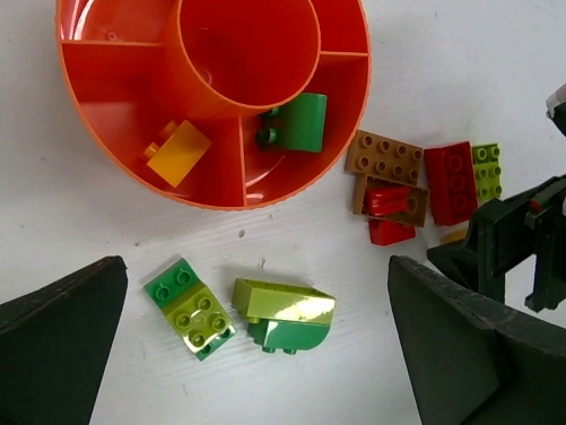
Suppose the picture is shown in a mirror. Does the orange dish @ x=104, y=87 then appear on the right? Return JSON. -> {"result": "yes"}
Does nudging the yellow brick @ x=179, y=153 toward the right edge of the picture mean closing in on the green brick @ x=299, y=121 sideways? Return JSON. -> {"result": "yes"}
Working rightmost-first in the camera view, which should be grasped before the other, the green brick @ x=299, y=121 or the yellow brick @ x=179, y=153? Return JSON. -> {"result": "the green brick"}
